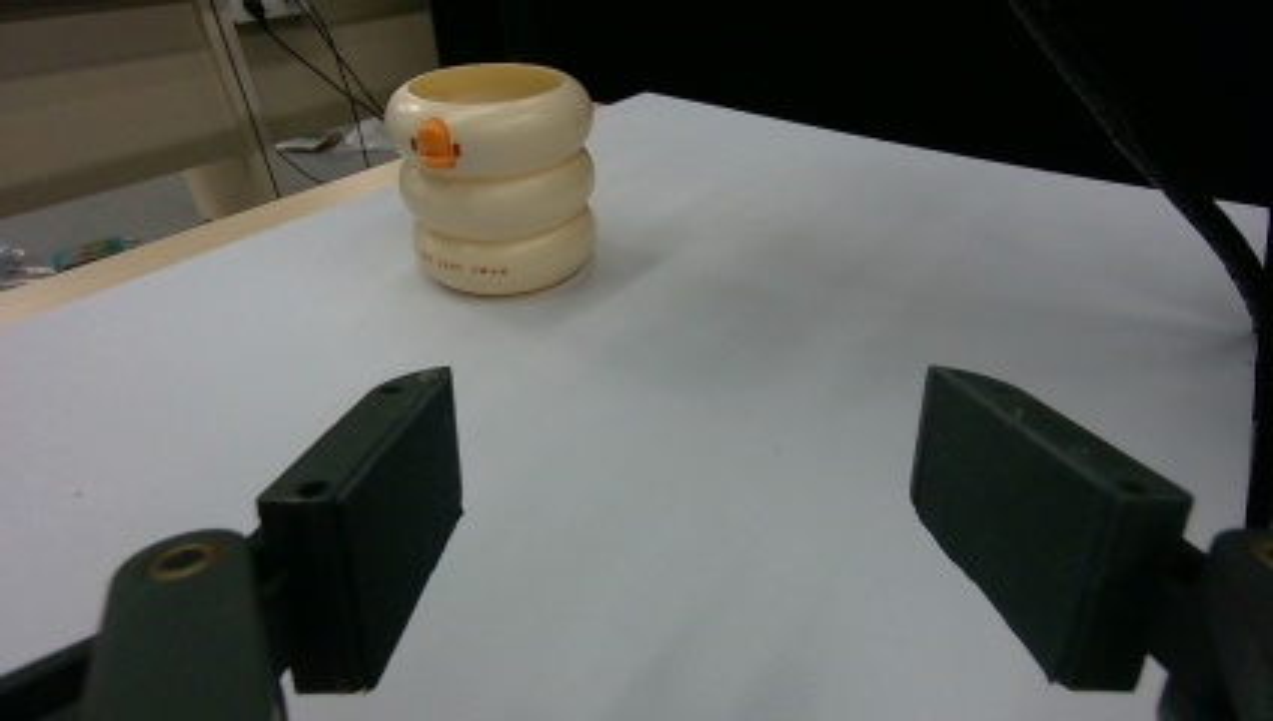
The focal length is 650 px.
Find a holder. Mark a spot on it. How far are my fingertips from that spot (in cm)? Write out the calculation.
Where the fingertips would meet: pixel (691, 404), depth ~ 11.4 cm
Holder: pixel (496, 181), depth ~ 30.8 cm
Ahead = object depth - fingertip depth = 30.8 - 11.4 = 19.4 cm
Right of the fingertips ~ -7.6 cm
Down from the fingertips ~ -9.2 cm
Distance = sqrt(ahead**2 + right**2 + down**2) = sqrt(19.4**2 + (-7.6)**2 + (-9.2)**2) = 22.8 cm
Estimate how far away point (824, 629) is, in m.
0.198
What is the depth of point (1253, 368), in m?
0.302
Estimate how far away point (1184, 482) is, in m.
0.246
